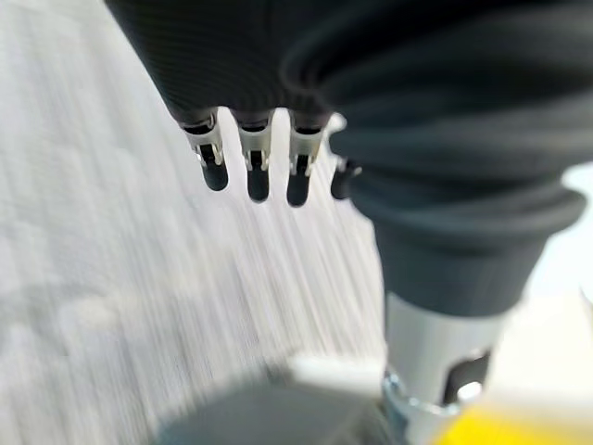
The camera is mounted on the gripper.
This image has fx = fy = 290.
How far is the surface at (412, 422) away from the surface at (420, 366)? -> around 0.04 meters
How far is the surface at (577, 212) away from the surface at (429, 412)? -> around 0.11 meters
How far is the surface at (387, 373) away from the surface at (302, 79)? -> around 0.14 meters
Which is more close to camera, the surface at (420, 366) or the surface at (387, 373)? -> the surface at (420, 366)
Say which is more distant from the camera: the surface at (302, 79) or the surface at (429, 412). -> the surface at (429, 412)
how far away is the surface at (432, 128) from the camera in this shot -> around 0.07 meters
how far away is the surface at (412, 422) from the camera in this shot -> around 0.15 meters
